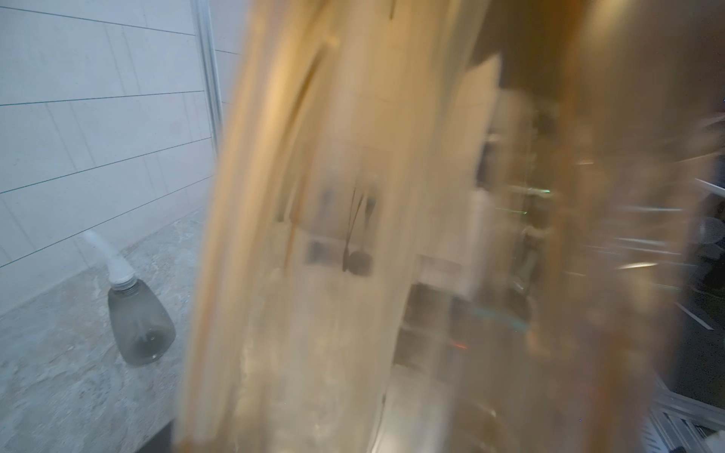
**Give the 3D distance separating the spot at pixel (x=73, y=223) and the spot at pixel (x=172, y=259). [mm] Leave out the unit.**
203

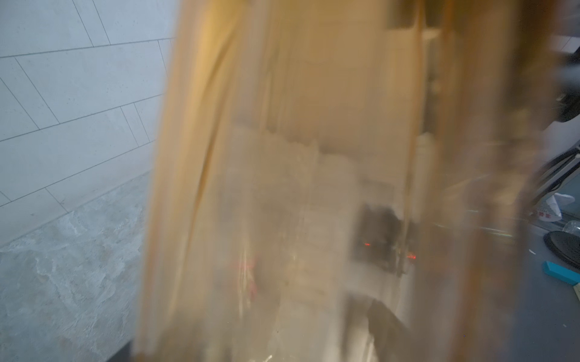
**Give the 3D distance separating the spot at pixel (x=81, y=276) and the spot at pixel (x=151, y=109). [mm] Leave out the unit.**
442

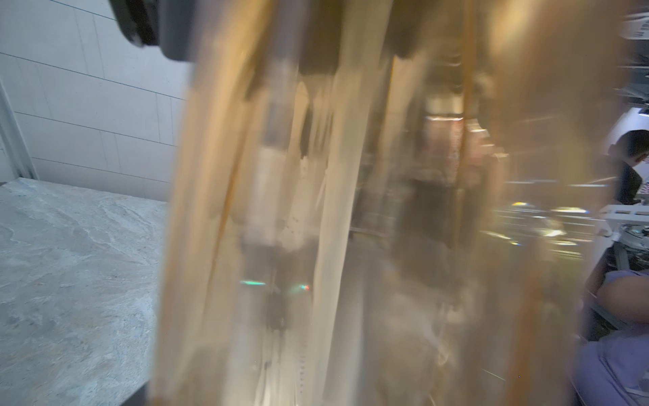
**Give the 3D distance separating the spot at pixel (x=115, y=188) and the spot at pixel (x=161, y=131). [mm] Leave out the unit.**
247

